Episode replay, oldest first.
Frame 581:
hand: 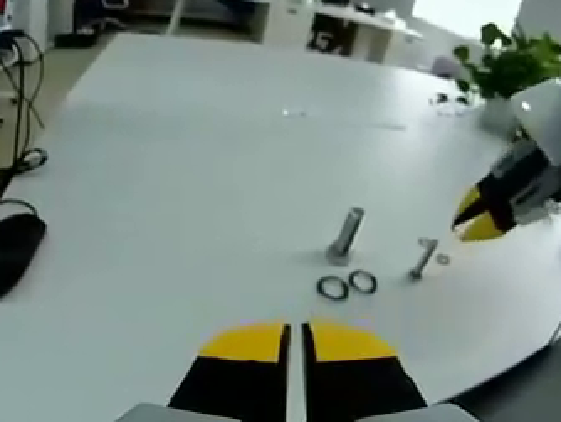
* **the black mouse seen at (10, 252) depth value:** 27.7 cm
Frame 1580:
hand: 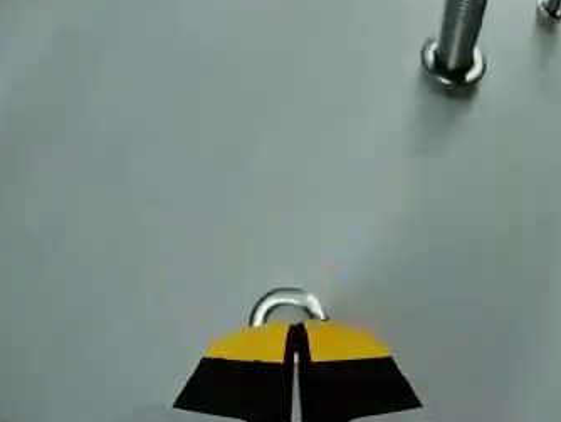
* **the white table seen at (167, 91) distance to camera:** 21.7 cm
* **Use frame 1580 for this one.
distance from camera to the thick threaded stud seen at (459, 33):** 12.7 cm
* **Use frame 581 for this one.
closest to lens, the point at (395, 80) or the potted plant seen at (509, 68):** the potted plant seen at (509, 68)
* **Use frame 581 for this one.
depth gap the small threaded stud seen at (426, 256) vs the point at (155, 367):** 11.5 cm
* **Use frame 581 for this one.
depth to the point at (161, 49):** 91.4 cm
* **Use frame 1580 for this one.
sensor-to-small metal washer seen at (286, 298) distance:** 16.4 cm
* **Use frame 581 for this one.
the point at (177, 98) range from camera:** 66.3 cm
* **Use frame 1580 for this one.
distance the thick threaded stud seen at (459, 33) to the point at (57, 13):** 40.5 cm
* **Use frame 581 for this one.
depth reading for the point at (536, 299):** 39.4 cm
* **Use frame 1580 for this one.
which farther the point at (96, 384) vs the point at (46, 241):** the point at (46, 241)
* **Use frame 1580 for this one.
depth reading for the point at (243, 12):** 22.2 cm
